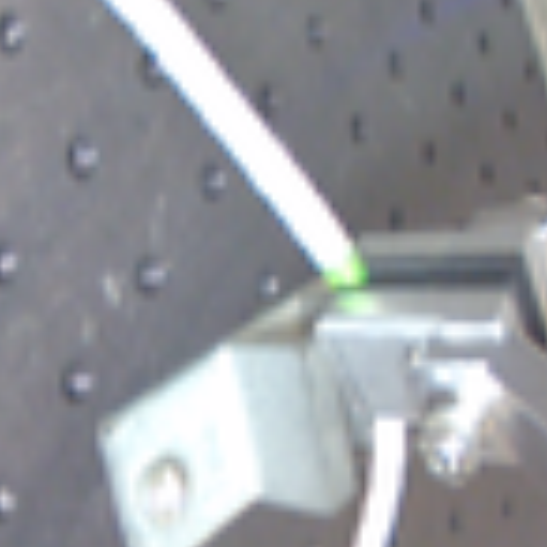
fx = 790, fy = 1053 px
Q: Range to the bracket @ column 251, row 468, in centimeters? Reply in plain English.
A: Seen from the camera, the bracket @ column 251, row 468 lies at a depth of 17.4 cm.
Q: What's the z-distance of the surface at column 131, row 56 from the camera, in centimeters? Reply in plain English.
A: The distance between the lens and the surface at column 131, row 56 is 16.0 cm.
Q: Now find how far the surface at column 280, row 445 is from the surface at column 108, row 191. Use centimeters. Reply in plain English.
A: The 3D distance between the surface at column 108, row 191 and the surface at column 280, row 445 comes to 5.4 cm.
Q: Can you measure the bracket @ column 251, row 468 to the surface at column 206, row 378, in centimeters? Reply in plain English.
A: The distance separating the bracket @ column 251, row 468 and the surface at column 206, row 378 is roughly 2.0 cm.
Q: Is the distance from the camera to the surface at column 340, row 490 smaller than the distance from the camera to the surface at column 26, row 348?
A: no
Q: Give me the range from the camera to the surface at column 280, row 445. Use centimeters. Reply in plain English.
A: The surface at column 280, row 445 is at a depth of 16.7 cm.
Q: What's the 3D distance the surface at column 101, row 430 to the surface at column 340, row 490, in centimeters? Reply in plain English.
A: The surface at column 340, row 490 lies at a distance from the surface at column 101, row 430 of about 5.1 cm.
